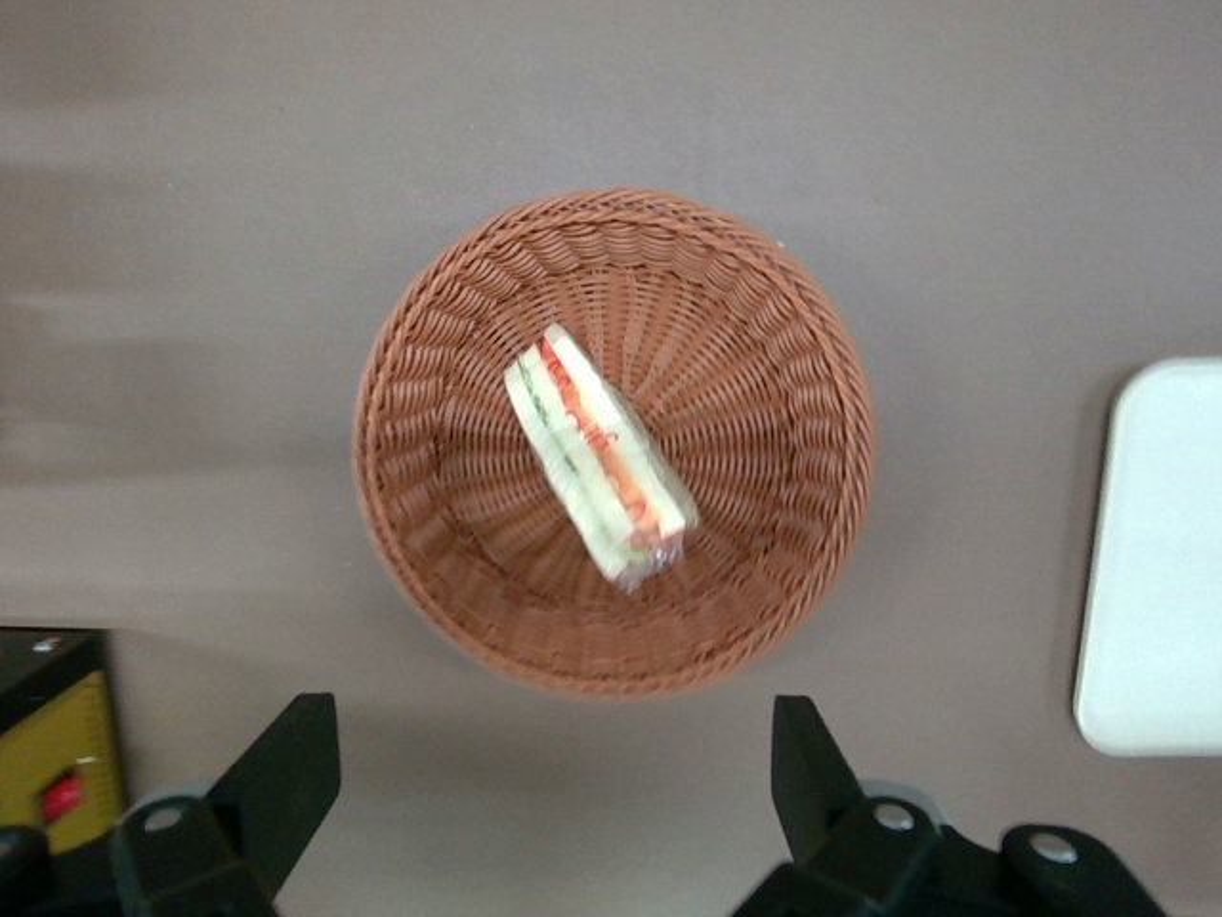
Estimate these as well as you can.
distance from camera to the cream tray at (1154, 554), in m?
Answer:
0.479 m
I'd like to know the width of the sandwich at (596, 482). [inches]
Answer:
2.2 in
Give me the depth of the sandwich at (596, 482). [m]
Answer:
0.365 m
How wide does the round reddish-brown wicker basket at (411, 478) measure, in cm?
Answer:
28.9 cm
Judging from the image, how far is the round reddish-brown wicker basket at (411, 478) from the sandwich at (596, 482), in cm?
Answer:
13.9 cm
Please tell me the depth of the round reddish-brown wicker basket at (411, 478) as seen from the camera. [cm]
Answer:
44.5 cm
